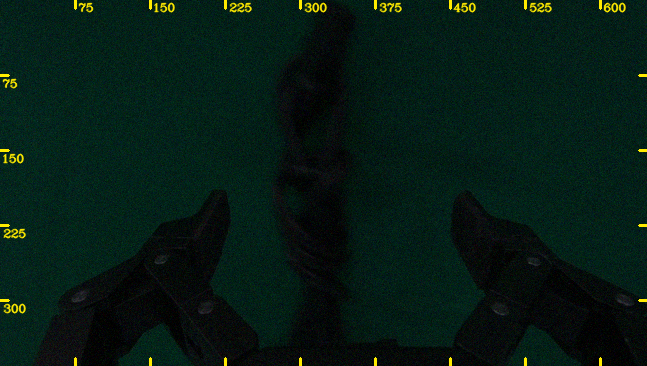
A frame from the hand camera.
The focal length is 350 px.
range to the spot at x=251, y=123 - 8 inches.
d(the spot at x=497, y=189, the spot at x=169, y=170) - 8 inches.
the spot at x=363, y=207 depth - 8 inches.
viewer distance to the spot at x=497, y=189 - 8 inches.
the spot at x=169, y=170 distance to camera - 8 inches.
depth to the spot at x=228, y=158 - 8 inches.
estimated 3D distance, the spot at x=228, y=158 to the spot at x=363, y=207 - 3 inches.
